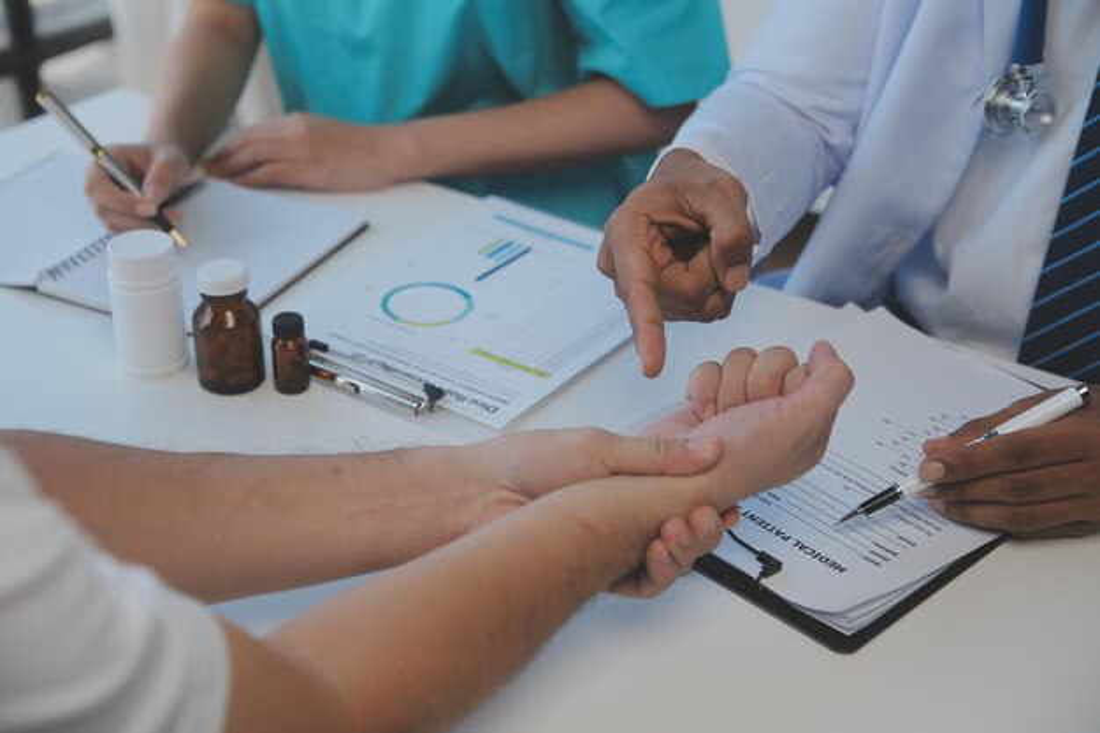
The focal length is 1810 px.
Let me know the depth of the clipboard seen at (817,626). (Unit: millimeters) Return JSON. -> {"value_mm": 1054}
